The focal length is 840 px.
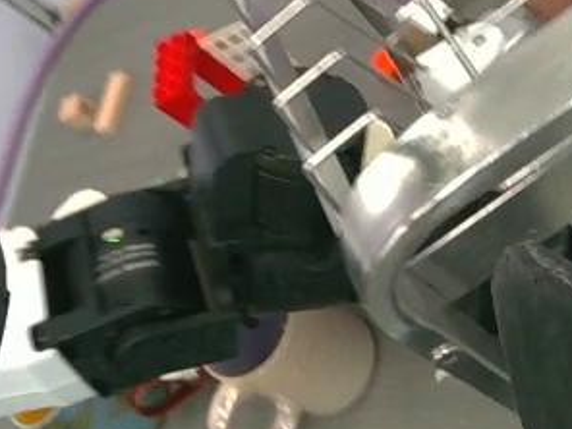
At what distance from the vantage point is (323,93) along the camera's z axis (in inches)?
13.04

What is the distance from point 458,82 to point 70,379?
211 millimetres

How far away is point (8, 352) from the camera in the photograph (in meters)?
0.354

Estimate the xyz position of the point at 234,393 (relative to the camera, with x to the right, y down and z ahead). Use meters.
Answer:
(-0.036, 0.123, 0.588)

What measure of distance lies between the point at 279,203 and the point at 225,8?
0.639 meters

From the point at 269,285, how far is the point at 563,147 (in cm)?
21.9

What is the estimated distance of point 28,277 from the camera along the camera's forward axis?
1.207 feet

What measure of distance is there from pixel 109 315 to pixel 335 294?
0.104 meters

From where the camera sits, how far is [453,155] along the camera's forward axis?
178 mm

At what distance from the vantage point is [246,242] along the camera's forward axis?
36.0cm

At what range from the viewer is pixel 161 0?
3.341 feet

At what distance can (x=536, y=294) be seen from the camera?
0.424ft

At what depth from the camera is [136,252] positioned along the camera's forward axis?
14.26 inches

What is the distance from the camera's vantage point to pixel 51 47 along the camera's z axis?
1.118 metres

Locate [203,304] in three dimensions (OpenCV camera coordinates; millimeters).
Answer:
(-35, 38, 360)

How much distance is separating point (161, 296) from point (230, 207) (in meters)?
0.047

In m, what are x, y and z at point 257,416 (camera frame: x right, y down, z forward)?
(-0.023, 0.158, 0.672)
